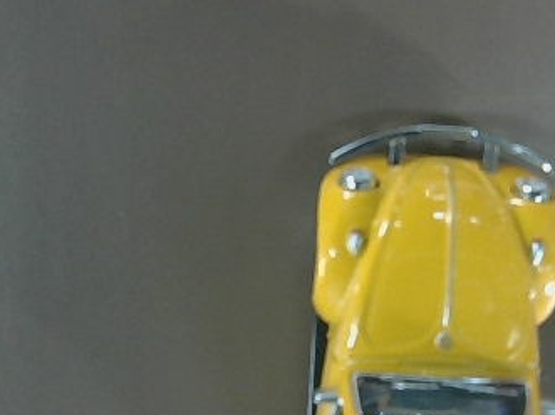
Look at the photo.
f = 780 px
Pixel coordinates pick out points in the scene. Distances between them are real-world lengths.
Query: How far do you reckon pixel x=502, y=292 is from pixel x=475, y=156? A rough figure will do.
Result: 4cm
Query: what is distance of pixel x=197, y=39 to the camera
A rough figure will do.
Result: 16cm
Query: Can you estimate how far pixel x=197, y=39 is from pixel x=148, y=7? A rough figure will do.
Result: 1cm
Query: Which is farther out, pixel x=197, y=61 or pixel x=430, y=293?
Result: pixel x=197, y=61
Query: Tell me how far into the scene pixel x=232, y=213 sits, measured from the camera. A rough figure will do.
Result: 16cm
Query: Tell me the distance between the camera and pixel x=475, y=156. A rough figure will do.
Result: 16cm
